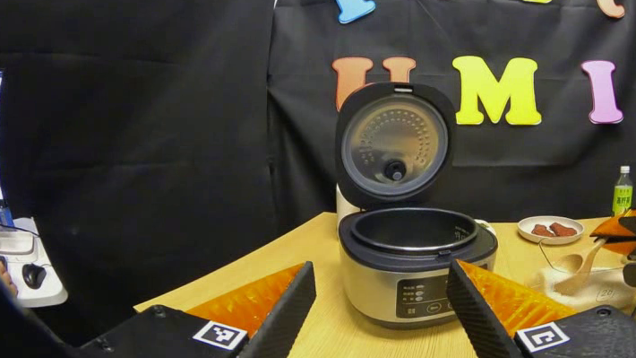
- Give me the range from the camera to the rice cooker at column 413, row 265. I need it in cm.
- Around 29.9 centimetres.
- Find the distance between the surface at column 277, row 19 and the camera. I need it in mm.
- Around 1016 millimetres.
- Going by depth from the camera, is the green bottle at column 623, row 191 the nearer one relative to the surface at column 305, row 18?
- Yep.
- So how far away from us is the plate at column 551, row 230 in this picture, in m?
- Around 0.551 metres.
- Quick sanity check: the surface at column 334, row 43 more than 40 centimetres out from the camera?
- Yep.
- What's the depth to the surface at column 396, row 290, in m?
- Around 0.304 metres.
